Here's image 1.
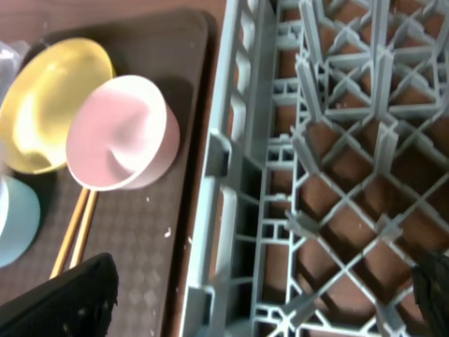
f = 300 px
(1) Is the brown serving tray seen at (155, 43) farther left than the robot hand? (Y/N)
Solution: Y
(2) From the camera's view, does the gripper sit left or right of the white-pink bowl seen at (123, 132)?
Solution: right
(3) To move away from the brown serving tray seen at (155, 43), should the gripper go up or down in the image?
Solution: down
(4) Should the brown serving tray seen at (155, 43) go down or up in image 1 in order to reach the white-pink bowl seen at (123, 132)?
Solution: down
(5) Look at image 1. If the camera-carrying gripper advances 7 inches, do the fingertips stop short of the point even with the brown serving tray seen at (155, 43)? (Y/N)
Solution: Y
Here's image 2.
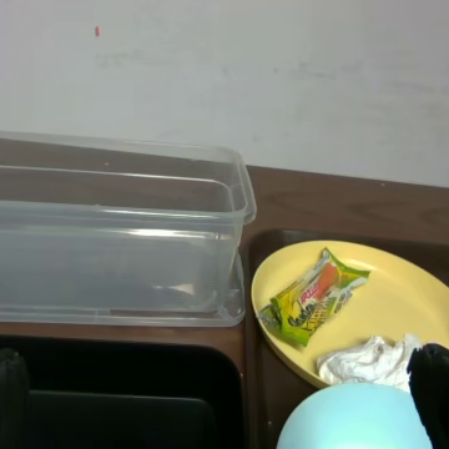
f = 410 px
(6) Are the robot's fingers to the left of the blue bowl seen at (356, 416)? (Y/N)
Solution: Y
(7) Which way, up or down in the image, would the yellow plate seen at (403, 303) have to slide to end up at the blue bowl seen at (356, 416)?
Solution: down
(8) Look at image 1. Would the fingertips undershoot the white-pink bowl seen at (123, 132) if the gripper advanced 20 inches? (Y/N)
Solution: N
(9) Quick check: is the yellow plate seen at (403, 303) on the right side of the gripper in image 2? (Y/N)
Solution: Y
